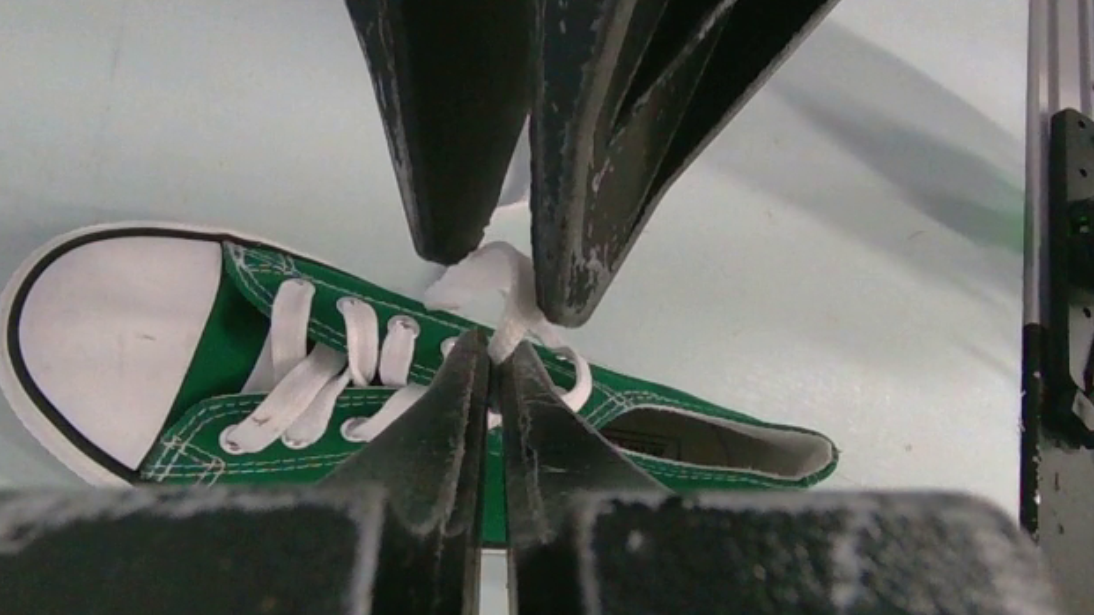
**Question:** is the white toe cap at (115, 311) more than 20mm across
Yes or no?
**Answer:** Yes.

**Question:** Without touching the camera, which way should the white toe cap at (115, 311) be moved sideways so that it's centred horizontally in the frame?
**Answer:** Right.

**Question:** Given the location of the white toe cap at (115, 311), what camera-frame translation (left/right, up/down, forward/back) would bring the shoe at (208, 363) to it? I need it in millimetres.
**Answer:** Left: 26mm, up: 15mm, back: 3mm.

